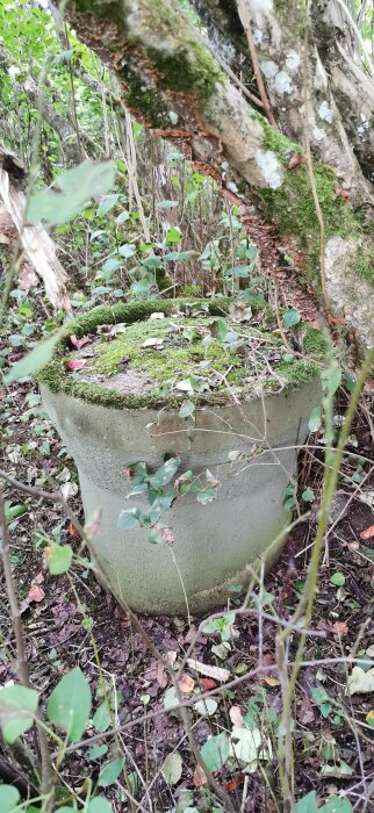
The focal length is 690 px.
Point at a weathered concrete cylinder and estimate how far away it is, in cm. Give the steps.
Pixel: (191, 520)
Opposite edges: (84, 502), (290, 476)
Span in the image = sqrt((290 - 84)^2 + (502 - 476)^2) = 208 px
True span ≈ 35.8 cm
Distance = focal length * true span / span in the image = 690 * 35.8 / 208 = 118.8 cm
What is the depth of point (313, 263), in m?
1.042
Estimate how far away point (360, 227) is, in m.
1.058
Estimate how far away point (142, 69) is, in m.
0.874
